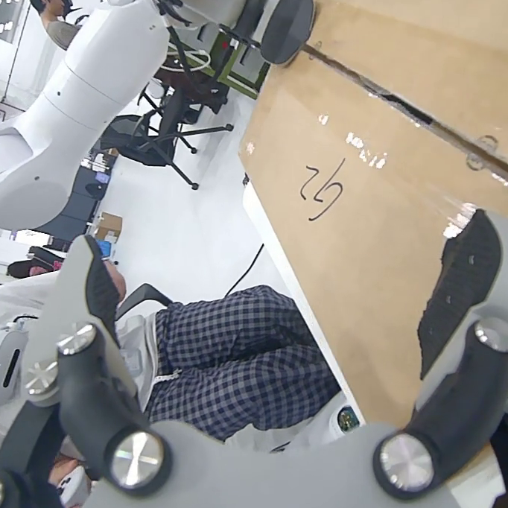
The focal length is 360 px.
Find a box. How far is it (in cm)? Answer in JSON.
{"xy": [363, 242], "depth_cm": 18.7}
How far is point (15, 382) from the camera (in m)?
0.73
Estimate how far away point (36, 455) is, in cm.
6.7
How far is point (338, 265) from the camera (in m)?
0.20
